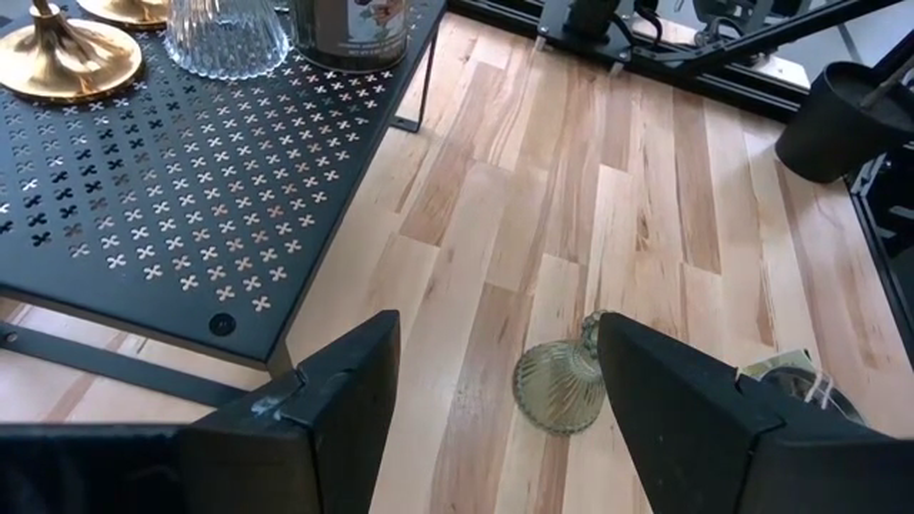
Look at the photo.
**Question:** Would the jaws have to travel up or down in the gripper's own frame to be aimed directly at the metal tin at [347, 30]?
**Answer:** You'd move up.

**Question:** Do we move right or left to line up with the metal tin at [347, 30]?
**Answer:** Easy: left.

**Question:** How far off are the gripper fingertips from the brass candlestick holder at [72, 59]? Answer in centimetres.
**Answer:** Estimated at 27.5 centimetres.

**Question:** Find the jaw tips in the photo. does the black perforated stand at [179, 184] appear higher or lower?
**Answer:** In the photo, the black perforated stand at [179, 184] appears higher than the jaw tips.

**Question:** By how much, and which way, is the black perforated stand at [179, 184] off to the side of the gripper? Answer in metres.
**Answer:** 0.146 metres to the left, more or less.

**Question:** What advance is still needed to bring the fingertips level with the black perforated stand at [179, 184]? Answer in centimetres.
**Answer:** The black perforated stand at [179, 184]: 12.4 centimetres.

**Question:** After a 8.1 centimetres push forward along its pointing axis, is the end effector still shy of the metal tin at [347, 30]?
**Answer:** Yes.

